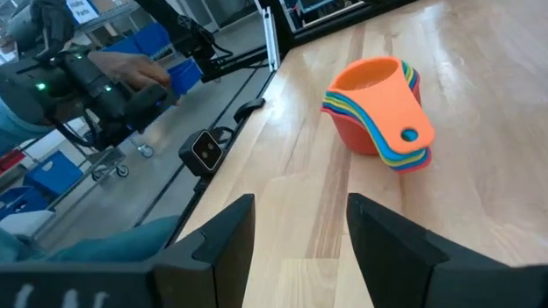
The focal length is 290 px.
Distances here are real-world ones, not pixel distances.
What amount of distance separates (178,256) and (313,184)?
8.85 inches

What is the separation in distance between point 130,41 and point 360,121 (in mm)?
3506

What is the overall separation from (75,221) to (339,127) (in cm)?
307.7

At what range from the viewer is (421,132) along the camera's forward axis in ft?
0.600

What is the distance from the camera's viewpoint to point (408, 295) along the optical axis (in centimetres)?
6.6

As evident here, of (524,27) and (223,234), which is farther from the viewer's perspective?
(524,27)

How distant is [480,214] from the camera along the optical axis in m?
0.182

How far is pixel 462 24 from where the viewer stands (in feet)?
1.280

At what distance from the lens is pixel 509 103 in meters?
0.243

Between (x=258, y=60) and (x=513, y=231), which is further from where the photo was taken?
(x=258, y=60)

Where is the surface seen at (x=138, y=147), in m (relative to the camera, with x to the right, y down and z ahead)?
(-1.459, -0.066, 3.038)

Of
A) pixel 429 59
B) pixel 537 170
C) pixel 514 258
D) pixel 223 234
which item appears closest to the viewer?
pixel 223 234

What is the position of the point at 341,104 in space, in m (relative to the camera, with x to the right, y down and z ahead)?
(0.058, -0.043, 0.247)

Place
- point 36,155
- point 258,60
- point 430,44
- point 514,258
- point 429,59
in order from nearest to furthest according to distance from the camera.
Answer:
point 514,258
point 429,59
point 430,44
point 258,60
point 36,155

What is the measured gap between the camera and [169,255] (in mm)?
60

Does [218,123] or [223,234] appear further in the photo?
[218,123]

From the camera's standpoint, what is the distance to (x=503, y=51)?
302mm

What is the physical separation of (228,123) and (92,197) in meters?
1.637

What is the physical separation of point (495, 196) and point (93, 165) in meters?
3.412

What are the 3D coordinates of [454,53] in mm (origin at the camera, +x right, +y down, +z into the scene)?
(219, -122, 344)

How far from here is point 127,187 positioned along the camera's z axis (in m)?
2.660

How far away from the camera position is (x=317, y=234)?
0.752 feet

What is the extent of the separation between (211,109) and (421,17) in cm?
300.2
